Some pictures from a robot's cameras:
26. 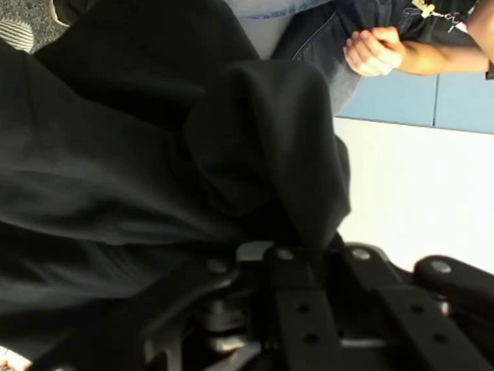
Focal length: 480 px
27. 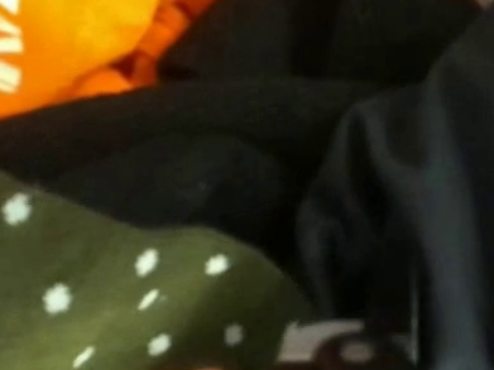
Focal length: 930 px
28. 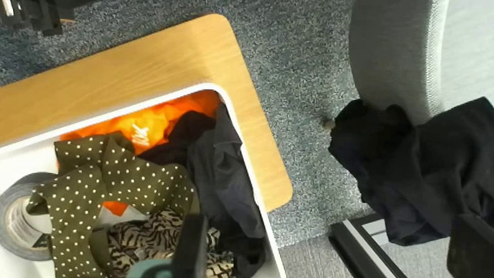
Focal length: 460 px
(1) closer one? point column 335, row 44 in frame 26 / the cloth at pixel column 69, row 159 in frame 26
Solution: the cloth at pixel column 69, row 159 in frame 26
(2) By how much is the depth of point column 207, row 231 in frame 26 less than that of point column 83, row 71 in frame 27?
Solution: 0.026 meters
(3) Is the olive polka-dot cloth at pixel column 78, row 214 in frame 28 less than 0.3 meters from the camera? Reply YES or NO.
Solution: NO
